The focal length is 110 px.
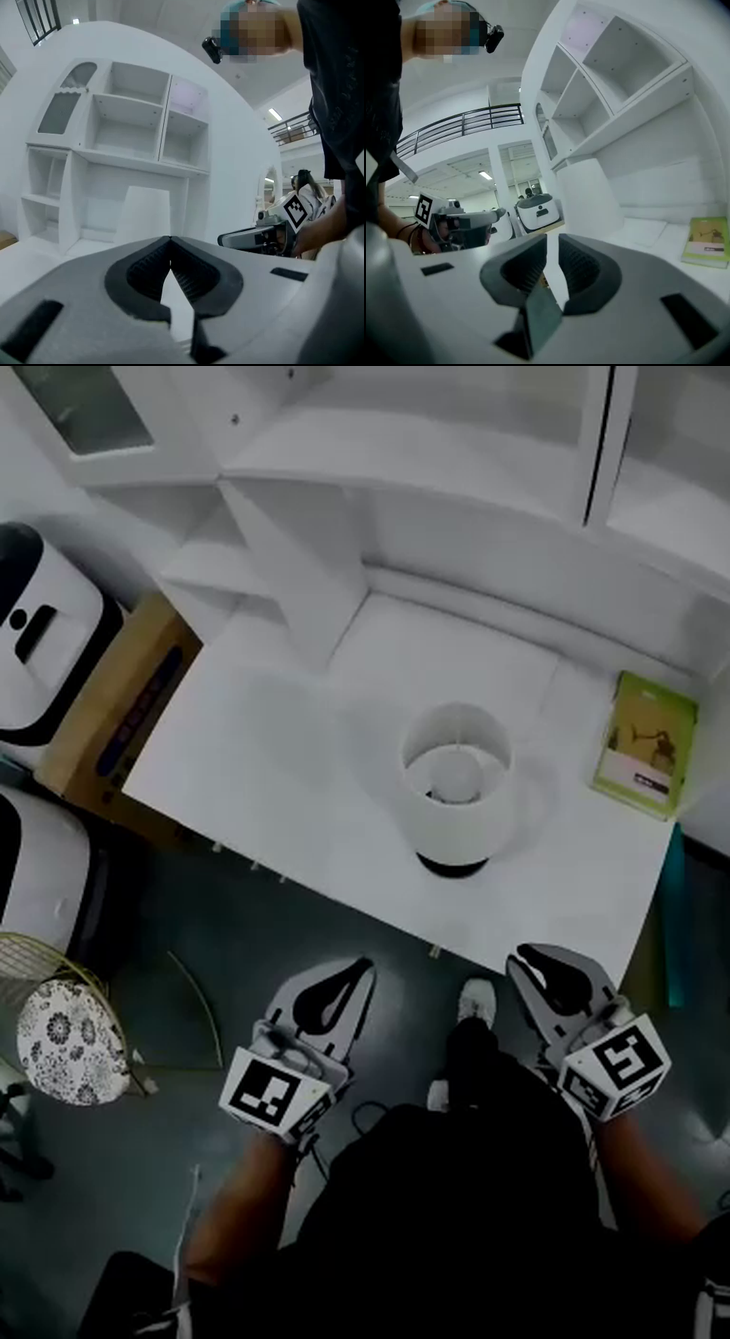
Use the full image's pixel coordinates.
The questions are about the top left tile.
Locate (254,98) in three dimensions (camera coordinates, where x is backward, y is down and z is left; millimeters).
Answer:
(-4052, -3676, -3307)

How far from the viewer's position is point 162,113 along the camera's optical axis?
539mm

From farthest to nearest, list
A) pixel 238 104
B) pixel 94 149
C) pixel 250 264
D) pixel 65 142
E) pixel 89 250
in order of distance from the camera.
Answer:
1. pixel 238 104
2. pixel 94 149
3. pixel 89 250
4. pixel 65 142
5. pixel 250 264

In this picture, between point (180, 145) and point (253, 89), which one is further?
point (253, 89)

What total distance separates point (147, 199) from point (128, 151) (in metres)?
0.558

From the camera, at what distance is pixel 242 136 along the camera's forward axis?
1189 millimetres

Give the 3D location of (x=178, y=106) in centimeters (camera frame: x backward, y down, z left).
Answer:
(-86.1, -64.1, 1.7)

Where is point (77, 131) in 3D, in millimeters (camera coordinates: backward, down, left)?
(-361, -230, 458)

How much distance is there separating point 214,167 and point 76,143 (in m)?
0.940

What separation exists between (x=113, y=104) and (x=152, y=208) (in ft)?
2.030

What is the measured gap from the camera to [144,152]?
0.712 meters

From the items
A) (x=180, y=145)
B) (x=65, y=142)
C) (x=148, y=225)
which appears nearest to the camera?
(x=148, y=225)

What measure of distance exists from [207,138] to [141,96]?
0.621m

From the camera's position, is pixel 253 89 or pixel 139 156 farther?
pixel 253 89

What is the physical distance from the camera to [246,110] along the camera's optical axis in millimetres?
1335

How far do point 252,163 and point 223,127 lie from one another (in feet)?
1.745

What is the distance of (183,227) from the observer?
78.9cm

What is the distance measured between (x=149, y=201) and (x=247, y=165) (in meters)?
1.234

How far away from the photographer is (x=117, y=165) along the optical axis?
0.594 metres

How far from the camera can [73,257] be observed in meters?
0.318

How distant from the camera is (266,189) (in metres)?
1.360

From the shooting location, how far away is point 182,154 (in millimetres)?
824
